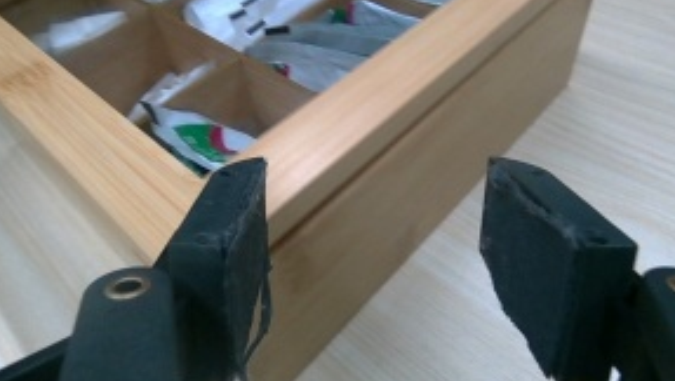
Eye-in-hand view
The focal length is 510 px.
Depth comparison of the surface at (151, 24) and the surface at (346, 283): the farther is the surface at (151, 24).
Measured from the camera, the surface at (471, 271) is 22 centimetres away.
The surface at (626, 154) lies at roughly 25 centimetres from the camera.
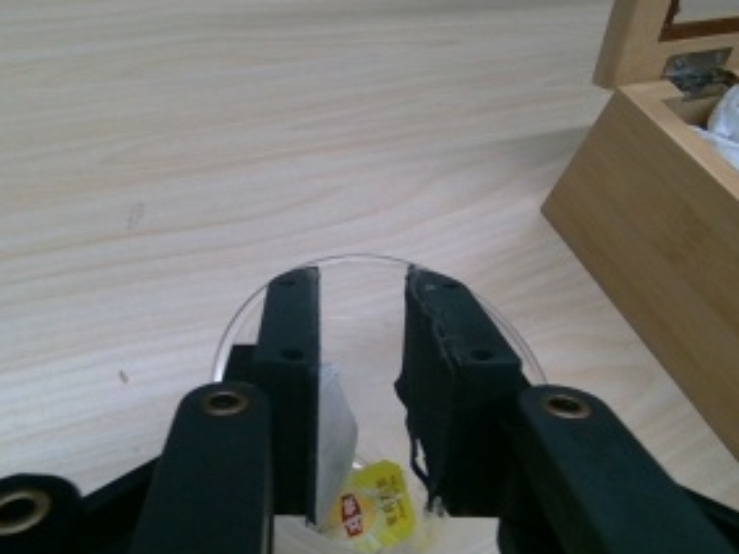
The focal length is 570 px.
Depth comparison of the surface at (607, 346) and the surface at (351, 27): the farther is the surface at (351, 27).
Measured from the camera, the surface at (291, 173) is 28 centimetres away.
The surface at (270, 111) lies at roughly 31 centimetres from the camera.
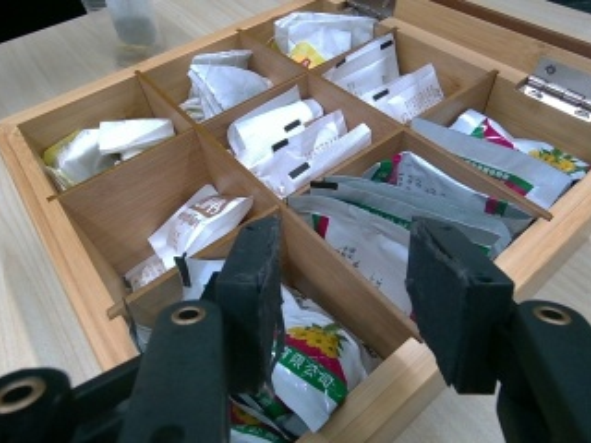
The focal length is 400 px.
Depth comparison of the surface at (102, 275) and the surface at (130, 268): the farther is the surface at (130, 268).
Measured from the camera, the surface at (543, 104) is 19 centimetres away.
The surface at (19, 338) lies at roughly 21 centimetres from the camera.
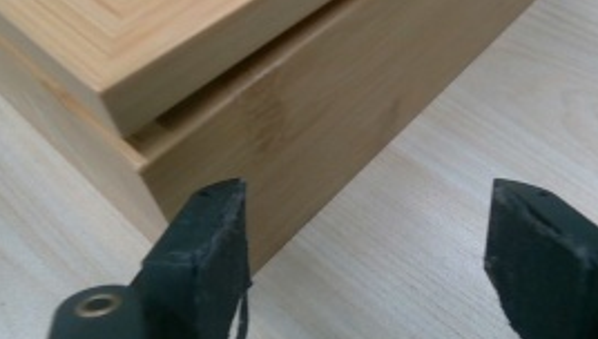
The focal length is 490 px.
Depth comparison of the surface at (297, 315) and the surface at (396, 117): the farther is the surface at (396, 117).
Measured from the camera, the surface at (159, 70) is 8 centimetres away.
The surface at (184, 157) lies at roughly 10 centimetres from the camera.
